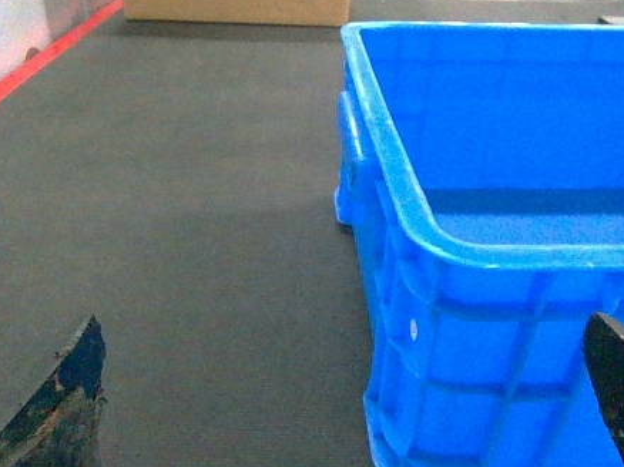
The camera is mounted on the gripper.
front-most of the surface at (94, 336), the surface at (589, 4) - The surface at (94, 336)
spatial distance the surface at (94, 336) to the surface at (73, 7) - 125.2cm
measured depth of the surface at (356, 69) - 38.9cm
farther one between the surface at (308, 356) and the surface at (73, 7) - The surface at (73, 7)
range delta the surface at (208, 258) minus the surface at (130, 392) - 12.0cm
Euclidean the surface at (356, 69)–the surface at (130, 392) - 25.9cm
